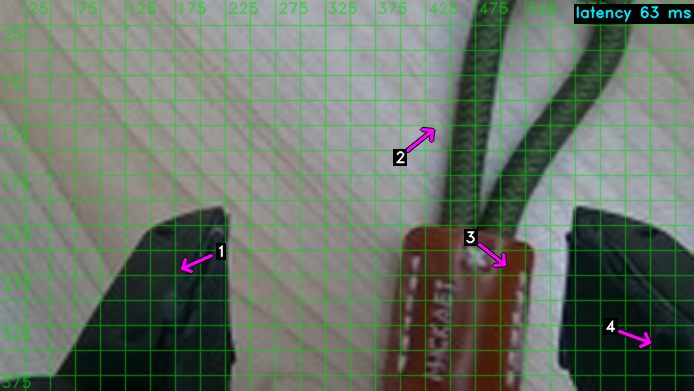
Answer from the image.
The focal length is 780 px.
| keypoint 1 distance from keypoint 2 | 85 millimetres |
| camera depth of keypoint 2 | 159 millimetres |
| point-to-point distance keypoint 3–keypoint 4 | 64 millimetres |
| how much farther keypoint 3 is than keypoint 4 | 64 millimetres |
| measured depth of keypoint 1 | 85 millimetres |
